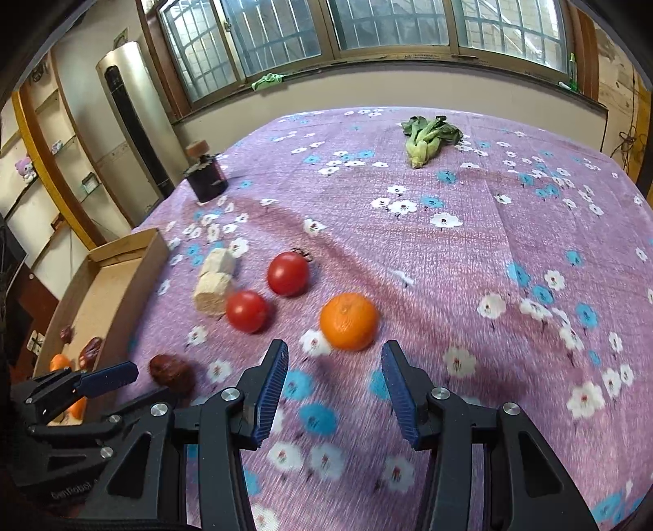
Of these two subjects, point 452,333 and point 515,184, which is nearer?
point 452,333

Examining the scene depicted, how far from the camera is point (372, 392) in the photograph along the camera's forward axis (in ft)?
0.421

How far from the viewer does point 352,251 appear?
178 millimetres

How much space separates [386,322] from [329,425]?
70 mm

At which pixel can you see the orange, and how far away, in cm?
[348,321], 13.4 cm

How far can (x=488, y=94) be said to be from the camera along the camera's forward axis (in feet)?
2.288

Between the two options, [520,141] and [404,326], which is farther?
[520,141]

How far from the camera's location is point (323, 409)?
12.8cm

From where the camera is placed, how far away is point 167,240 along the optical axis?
11.34 inches

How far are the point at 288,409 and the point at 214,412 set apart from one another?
0.245 ft

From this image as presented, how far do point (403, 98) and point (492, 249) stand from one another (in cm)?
111.3

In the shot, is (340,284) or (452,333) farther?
(340,284)

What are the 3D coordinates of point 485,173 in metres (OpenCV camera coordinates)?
(0.180, -0.127, 0.237)

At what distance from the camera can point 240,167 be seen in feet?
1.290

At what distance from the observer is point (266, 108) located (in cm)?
117.7

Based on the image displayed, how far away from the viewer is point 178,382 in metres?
0.136

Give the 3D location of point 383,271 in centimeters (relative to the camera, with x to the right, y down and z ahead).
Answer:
(3.4, -0.7, 16.7)

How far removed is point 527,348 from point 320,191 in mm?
249
